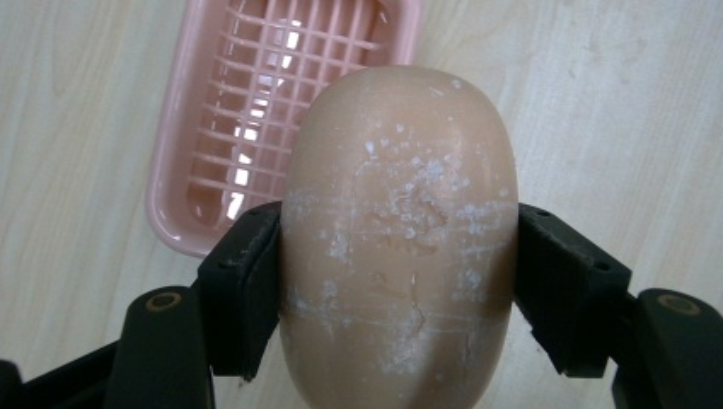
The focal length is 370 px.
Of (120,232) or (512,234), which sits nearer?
(512,234)

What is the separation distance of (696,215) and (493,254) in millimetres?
147

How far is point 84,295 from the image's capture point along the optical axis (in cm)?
16.8

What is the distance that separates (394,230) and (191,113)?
0.338ft

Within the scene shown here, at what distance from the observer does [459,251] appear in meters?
0.08

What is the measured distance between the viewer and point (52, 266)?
6.63 inches

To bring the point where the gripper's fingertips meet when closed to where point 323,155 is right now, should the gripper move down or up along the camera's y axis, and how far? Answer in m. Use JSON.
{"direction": "up", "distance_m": 0.018}

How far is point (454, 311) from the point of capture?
7.6cm

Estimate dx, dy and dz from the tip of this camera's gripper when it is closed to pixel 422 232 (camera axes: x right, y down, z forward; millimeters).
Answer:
(3, -2, -39)

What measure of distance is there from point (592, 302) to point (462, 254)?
0.080ft

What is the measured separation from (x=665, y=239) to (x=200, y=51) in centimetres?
21.0

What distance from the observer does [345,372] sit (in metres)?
0.08

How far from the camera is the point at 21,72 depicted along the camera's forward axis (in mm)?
167

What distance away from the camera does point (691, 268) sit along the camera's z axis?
0.538 ft

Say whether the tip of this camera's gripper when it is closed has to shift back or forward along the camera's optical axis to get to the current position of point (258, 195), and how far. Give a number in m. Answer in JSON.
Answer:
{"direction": "forward", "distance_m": 0.041}

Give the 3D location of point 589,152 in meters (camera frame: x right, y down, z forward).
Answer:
(0.101, -0.023, 0.164)

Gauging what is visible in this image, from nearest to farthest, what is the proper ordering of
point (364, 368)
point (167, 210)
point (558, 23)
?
point (364, 368), point (167, 210), point (558, 23)

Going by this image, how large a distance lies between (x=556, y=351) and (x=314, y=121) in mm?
70

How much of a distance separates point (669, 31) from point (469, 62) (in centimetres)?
8.9

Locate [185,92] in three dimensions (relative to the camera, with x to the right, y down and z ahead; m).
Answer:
(-0.065, -0.041, 0.135)

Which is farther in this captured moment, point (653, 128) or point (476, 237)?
point (653, 128)

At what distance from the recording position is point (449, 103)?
7.8 centimetres

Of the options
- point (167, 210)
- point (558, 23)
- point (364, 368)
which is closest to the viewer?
point (364, 368)

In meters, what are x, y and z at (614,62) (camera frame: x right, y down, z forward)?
(0.112, -0.063, 0.163)

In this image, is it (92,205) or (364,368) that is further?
(92,205)

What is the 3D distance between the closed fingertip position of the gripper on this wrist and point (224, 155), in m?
0.08

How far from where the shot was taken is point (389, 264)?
74mm
